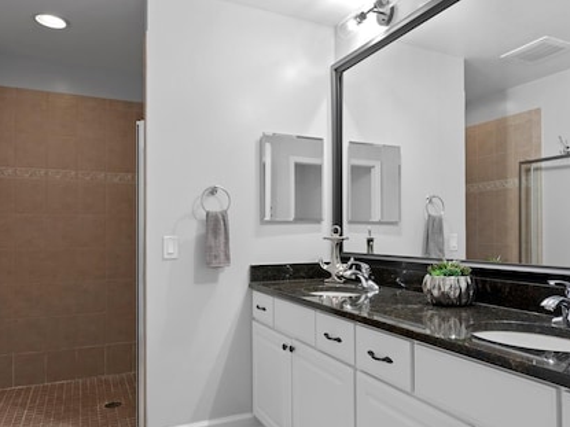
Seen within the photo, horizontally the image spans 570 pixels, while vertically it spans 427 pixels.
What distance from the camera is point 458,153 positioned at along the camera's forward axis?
212cm

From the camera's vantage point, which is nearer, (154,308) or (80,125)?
(154,308)

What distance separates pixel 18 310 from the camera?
11.4 feet

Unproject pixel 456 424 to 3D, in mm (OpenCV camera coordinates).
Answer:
(463, 570, 1199)

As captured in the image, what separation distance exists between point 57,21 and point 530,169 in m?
2.87

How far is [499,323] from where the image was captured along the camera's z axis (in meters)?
1.51

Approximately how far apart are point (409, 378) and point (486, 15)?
153 centimetres

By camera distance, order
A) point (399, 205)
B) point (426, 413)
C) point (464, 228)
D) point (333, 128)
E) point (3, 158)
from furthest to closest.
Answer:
point (3, 158) → point (333, 128) → point (399, 205) → point (464, 228) → point (426, 413)

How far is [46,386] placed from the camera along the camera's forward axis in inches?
136

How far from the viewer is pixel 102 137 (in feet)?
12.5

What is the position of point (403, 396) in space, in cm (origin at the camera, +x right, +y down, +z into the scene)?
(37, 57, 141)

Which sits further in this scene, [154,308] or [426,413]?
[154,308]

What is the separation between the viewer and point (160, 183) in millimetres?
2530

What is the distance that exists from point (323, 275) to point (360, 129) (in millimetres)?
917

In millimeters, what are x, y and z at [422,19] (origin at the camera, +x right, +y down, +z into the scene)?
(667, -934, 2265)

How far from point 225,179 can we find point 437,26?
135cm

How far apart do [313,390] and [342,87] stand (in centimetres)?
185

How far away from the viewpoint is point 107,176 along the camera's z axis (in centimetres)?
381

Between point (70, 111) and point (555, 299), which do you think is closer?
point (555, 299)

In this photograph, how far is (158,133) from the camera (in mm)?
2544

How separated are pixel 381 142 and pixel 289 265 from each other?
2.98ft

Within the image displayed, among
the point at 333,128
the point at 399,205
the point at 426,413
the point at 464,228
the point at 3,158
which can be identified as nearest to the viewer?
the point at 426,413

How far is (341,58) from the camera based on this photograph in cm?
290
